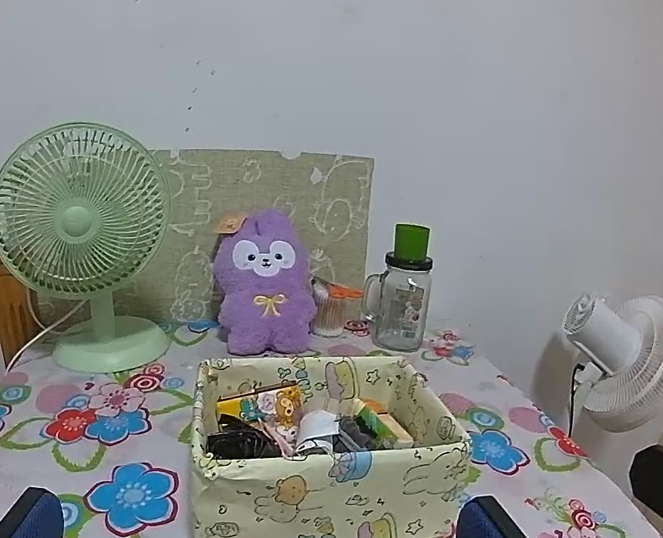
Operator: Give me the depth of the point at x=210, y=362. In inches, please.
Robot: I'd say 15.9 in.
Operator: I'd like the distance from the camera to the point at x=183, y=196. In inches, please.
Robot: I'd estimate 28.4 in.
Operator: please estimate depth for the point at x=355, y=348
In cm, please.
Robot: About 70.9 cm.
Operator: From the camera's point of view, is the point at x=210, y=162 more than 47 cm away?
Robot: yes
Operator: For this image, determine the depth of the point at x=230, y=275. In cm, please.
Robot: Maybe 67.6 cm.
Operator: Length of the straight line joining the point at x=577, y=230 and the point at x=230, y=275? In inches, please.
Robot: I'd say 28.6 in.
